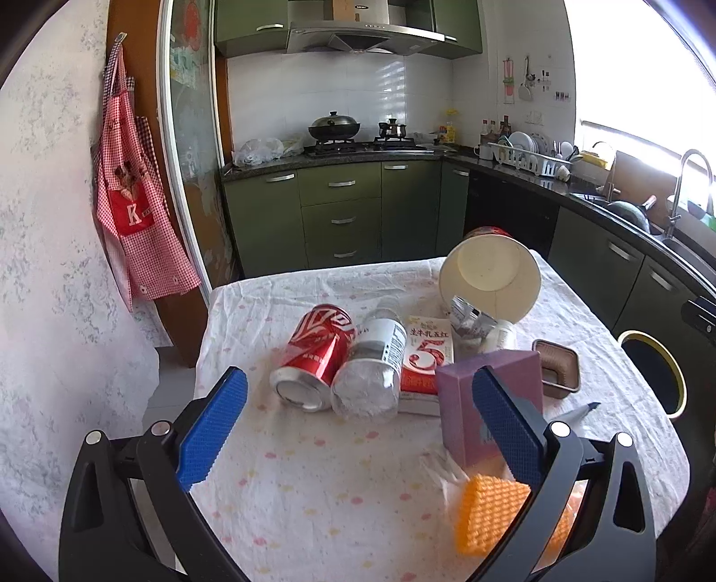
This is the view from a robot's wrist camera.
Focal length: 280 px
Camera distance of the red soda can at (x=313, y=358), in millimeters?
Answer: Roughly 241 mm.
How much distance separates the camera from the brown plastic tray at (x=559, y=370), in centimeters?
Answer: Around 26.3 cm.
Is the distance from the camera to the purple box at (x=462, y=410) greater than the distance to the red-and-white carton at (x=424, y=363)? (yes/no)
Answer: no
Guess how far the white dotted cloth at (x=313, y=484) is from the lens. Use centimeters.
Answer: That's 19.8 cm.
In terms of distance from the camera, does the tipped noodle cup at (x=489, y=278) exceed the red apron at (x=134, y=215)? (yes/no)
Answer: no
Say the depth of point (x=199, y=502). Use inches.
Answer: Around 6.6 in.
